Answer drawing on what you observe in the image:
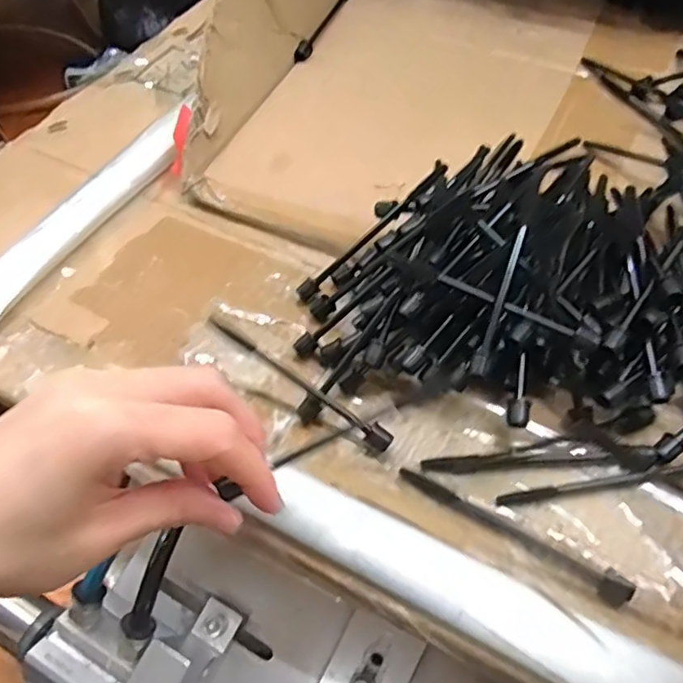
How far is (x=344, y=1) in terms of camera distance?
19.68 inches

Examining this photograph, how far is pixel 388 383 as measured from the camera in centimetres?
30.7

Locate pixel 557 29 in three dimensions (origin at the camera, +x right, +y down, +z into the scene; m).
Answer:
(0.154, -0.223, 0.475)

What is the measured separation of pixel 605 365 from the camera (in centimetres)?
29.8

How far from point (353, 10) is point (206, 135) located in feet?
0.59

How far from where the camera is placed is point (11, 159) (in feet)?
1.37

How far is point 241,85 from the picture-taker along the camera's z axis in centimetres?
43.1

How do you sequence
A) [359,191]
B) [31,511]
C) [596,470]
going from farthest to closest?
1. [359,191]
2. [596,470]
3. [31,511]

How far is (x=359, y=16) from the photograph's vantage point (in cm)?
49.4

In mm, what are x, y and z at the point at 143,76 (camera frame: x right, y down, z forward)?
(-153, -203, 486)

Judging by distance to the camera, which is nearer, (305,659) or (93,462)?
(93,462)

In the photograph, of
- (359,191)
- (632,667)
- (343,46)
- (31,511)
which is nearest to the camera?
(31,511)

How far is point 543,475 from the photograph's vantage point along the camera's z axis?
0.909 ft

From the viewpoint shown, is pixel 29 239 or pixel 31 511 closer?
pixel 31 511

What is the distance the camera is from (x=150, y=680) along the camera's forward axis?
0.24 m

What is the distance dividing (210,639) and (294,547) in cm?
9.0

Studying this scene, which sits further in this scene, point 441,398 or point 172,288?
point 172,288

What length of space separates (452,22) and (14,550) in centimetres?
46.3

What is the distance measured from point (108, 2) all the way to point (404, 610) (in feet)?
2.22

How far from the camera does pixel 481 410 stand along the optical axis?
302 mm

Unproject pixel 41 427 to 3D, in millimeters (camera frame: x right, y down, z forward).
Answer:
(-89, 26, 179)

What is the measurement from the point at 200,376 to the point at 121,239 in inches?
7.63
